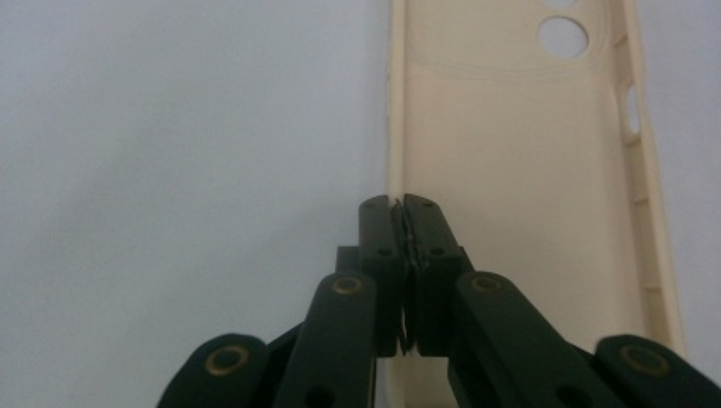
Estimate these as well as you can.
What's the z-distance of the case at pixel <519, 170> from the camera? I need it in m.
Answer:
0.101 meters
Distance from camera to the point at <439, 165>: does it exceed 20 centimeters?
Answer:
No
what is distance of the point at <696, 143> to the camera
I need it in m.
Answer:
0.124 meters
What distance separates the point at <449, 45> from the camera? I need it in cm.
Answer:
11.2 centimeters
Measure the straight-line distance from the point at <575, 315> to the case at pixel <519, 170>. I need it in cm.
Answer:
4.0 centimeters
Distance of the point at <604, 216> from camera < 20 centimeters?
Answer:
Yes
